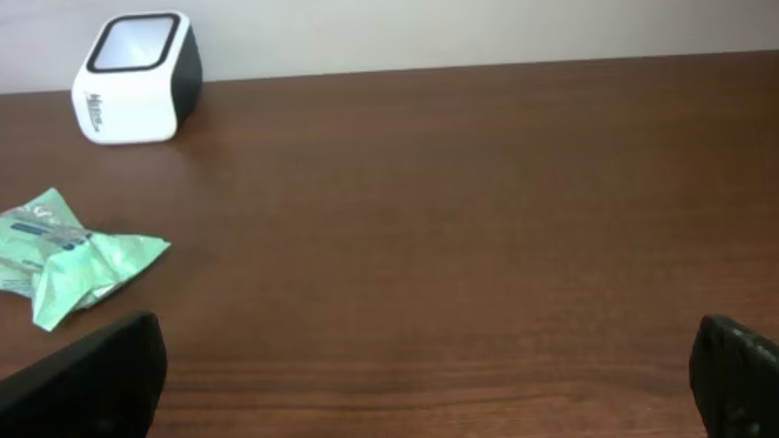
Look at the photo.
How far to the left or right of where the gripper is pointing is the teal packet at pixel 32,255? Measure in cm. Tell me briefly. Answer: 24.0 centimetres to the left to line up with the teal packet at pixel 32,255.
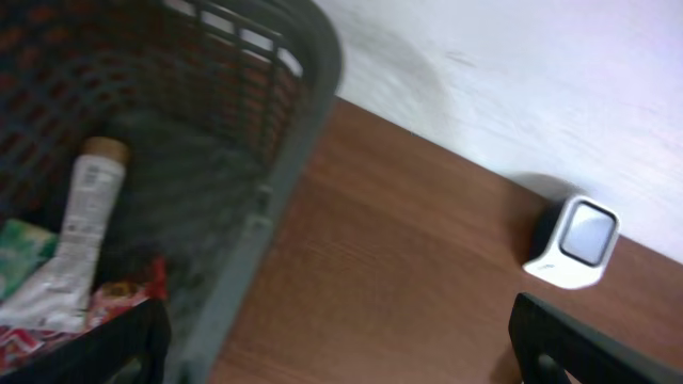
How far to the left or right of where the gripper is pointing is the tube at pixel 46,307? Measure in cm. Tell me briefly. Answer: 29.4 centimetres to the left to line up with the tube at pixel 46,307.
